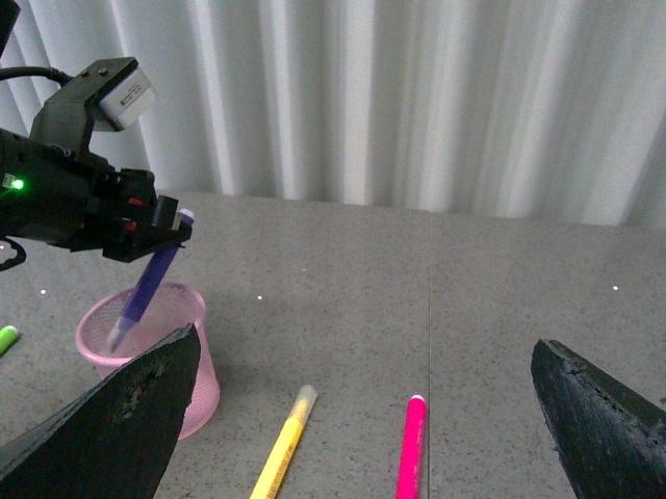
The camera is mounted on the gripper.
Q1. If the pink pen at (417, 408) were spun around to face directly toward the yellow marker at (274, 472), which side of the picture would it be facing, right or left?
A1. left

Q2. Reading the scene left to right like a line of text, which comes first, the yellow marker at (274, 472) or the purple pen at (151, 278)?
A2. the purple pen

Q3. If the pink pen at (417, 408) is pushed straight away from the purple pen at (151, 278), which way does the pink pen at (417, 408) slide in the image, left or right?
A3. right

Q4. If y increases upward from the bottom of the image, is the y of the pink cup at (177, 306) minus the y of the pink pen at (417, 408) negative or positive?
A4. positive

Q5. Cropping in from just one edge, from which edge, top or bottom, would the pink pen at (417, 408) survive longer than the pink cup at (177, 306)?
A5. top

